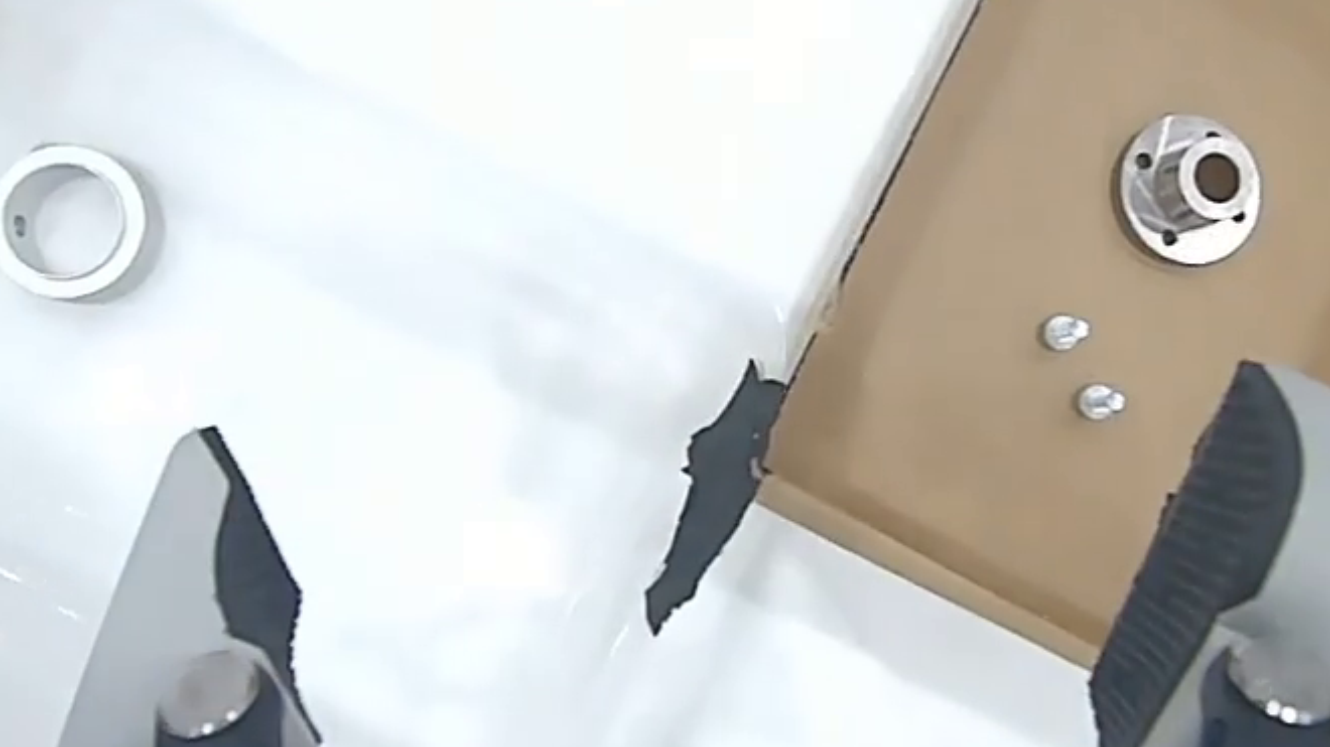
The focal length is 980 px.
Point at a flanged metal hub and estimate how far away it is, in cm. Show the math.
Position in the image: (1189, 190)
Opposite edges: (1115, 190), (1260, 190)
Span in pixels = 1260 - 1115 = 145 px
True span ≈ 5.3 cm
Distance from the camera = focal length · true span / span in pixels = 980 · 5.3 / 145 = 35.8 cm
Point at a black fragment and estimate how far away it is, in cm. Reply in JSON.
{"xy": [706, 516], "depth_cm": 25.0}
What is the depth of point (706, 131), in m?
0.352
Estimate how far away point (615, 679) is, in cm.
33.4
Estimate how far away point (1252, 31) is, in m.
0.377
